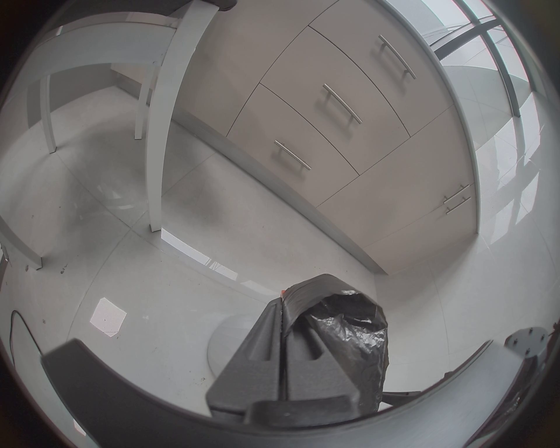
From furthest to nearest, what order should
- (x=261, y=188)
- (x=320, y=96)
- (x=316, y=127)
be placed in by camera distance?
1. (x=261, y=188)
2. (x=316, y=127)
3. (x=320, y=96)

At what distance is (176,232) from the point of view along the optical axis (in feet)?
1.138

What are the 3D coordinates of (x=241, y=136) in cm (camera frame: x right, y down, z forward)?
(-13.3, -30.9, 47.6)

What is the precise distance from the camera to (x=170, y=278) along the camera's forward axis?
28.9 cm

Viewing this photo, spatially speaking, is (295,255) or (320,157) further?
(295,255)

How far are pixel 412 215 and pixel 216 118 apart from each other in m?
0.883

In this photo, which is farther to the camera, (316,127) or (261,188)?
(261,188)

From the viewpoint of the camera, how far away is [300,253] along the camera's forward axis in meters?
0.605

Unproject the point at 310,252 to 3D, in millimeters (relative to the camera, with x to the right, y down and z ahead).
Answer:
(135, 124, 647)

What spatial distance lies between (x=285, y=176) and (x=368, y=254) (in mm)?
636

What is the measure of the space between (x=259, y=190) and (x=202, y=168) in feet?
0.813

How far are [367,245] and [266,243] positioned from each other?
55.5cm

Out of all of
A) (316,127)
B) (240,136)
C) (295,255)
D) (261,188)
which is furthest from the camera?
(261,188)

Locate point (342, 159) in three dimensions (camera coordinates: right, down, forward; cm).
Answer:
(21.3, -22.1, 46.6)

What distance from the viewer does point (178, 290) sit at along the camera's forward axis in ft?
0.943

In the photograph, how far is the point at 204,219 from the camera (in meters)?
0.417

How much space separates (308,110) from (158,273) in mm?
585

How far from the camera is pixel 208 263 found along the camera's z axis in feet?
1.198

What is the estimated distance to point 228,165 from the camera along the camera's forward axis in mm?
593

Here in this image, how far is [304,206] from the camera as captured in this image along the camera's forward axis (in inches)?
28.10

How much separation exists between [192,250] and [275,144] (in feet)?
1.373

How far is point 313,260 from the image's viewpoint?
25.04 inches

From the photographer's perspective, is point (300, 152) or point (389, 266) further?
point (389, 266)
